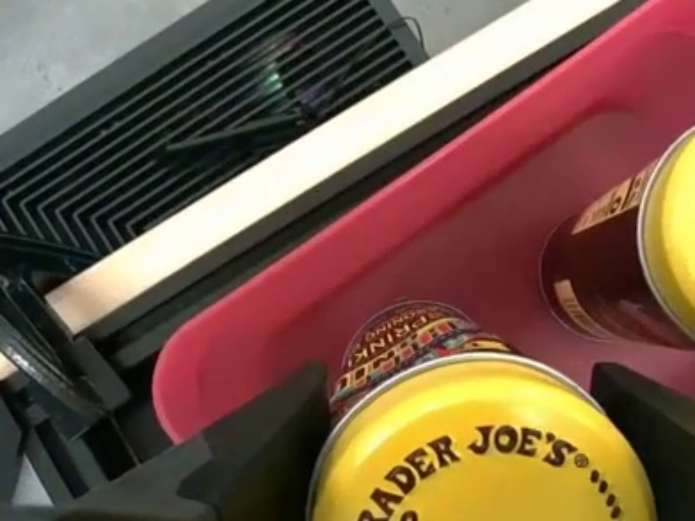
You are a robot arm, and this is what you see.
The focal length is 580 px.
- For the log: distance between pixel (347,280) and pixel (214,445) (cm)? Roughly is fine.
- Best guess: 13 cm.
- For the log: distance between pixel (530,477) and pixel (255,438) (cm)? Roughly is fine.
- Best guess: 3 cm.
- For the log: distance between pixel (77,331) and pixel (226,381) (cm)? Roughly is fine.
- Best guess: 6 cm.
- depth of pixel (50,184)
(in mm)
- Approximately 572 mm.
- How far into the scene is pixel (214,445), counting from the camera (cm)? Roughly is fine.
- It's roughly 7 cm from the lens.
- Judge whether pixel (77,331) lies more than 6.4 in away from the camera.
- Yes
